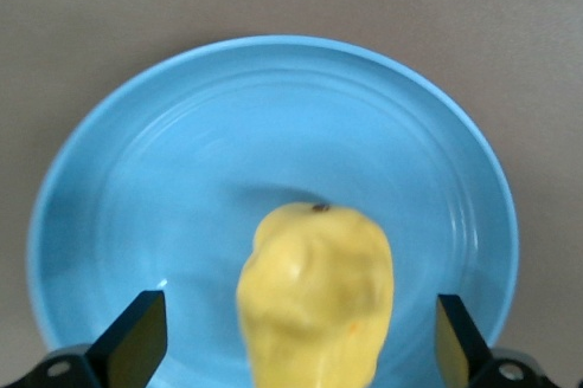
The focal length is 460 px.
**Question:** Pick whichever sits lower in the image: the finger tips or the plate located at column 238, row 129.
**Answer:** The finger tips are lower in the image.

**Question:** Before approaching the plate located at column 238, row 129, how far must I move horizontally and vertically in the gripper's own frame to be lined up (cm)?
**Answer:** Go 2.8 centimetres to the left and 6.0 centimetres up.

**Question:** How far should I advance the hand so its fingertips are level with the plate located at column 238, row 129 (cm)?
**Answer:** 3.0 centimetres along the approach axis.

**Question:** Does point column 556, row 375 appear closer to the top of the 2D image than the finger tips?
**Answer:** No.

